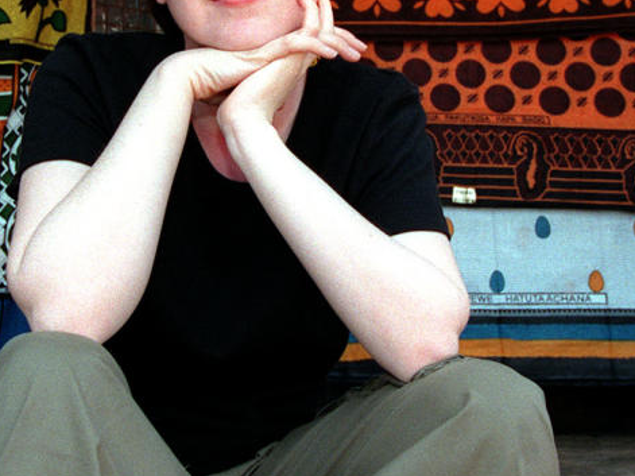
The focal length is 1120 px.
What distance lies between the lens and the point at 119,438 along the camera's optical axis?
3.52ft

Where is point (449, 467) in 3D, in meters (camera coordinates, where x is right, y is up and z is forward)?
(0.13, -0.22, 1.10)

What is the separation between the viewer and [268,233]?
1472 mm

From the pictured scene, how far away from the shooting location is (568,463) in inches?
115

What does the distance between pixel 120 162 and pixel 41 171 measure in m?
0.19

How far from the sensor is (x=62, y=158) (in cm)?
141

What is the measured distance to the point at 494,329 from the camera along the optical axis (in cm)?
341

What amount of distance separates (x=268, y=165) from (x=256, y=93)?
13 cm

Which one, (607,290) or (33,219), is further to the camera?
(607,290)

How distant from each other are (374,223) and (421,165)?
0.34 feet

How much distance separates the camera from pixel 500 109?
343 cm

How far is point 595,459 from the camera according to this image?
2.99 metres

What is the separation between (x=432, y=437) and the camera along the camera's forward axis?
112 centimetres

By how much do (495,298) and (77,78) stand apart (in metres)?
2.13

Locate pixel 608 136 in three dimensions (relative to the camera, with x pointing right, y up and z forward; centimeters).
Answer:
(88, 31, 344)

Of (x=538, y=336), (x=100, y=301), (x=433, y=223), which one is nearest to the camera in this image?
(x=100, y=301)

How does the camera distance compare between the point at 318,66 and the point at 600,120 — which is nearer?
the point at 318,66

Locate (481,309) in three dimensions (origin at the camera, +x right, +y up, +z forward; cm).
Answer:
(49, -21, 340)

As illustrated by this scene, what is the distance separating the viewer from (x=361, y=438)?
123 cm

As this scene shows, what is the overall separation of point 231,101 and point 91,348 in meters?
0.40

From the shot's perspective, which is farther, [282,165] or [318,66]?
[318,66]

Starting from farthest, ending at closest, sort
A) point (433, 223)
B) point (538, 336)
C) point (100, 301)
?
1. point (538, 336)
2. point (433, 223)
3. point (100, 301)

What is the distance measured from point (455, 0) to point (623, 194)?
0.78 metres
